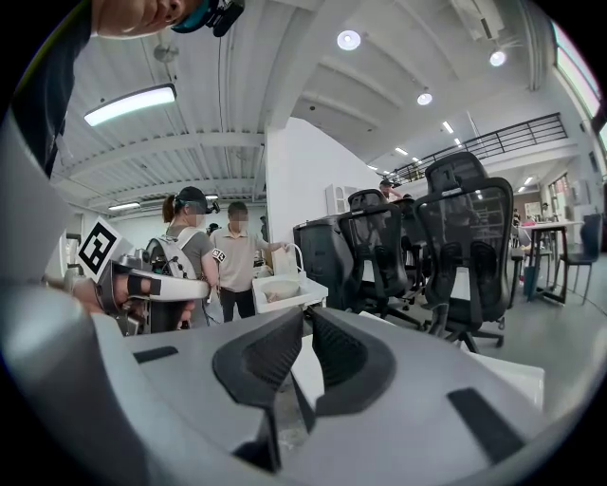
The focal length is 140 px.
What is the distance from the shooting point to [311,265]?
1455mm

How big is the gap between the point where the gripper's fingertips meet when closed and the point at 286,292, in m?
0.979

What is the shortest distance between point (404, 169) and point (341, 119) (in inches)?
127.58

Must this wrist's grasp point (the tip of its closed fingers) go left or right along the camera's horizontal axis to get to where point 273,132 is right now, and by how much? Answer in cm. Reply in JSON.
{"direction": "left", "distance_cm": 44.7}

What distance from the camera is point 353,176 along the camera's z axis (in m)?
3.309

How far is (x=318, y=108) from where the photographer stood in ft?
13.433

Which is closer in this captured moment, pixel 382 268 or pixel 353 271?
pixel 382 268

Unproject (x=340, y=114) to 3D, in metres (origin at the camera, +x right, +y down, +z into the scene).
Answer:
(1.276, -4.808, 4.321)

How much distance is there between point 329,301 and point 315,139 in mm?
3347

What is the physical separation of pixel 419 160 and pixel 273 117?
18.402 ft

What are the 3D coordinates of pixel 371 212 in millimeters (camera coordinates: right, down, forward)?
(423, -188, 891)

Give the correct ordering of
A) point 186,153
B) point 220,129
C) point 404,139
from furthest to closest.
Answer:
1. point 404,139
2. point 186,153
3. point 220,129

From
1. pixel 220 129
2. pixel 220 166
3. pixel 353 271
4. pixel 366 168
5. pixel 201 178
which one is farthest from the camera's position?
pixel 366 168

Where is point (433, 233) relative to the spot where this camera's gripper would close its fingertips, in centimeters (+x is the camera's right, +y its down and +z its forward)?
(69.0, -8.9, 51.7)

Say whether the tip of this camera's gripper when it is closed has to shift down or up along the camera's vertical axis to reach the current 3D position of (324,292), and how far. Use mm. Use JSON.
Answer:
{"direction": "down", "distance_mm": 308}

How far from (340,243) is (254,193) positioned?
3677 millimetres

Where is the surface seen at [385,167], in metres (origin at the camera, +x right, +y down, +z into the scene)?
(3.491, -3.267, 5.523)

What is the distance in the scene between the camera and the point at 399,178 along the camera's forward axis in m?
5.111

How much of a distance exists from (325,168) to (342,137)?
400.0 centimetres

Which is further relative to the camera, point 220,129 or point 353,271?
point 220,129

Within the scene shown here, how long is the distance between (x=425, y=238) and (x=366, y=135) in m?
6.754

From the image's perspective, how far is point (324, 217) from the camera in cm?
134.7

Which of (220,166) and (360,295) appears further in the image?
(220,166)

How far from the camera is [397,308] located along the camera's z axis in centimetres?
116.2

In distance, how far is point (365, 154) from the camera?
18.508 ft

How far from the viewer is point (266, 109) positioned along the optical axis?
1498 mm

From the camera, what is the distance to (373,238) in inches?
38.06
